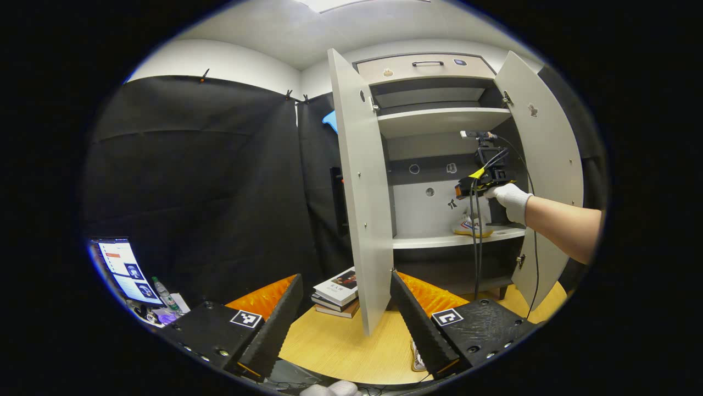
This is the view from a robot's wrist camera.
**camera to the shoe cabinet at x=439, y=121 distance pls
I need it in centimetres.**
46.2 centimetres

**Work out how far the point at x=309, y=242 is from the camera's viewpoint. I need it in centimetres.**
102.0 centimetres

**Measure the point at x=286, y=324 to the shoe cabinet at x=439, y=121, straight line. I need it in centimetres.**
63.0 centimetres

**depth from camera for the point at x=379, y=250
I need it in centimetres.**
35.1 centimetres

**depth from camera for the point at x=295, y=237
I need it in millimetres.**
942 millimetres

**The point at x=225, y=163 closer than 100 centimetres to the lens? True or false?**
true

